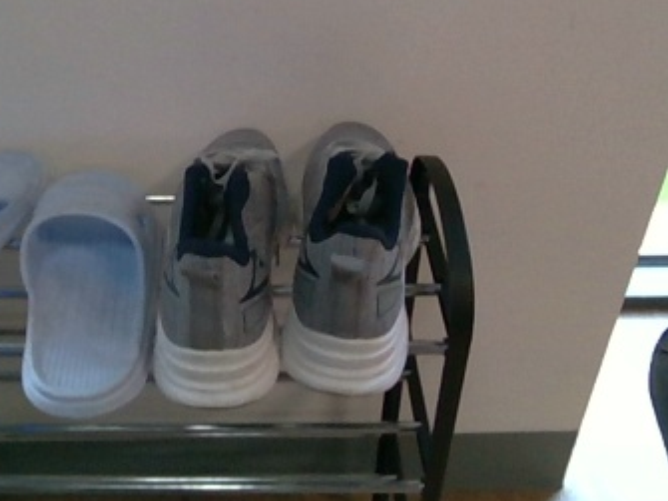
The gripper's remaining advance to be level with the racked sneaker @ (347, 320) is 30.6 cm.
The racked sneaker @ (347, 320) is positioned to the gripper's right.
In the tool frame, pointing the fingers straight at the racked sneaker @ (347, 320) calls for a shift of 4.7 cm to the right and 26.0 cm down.
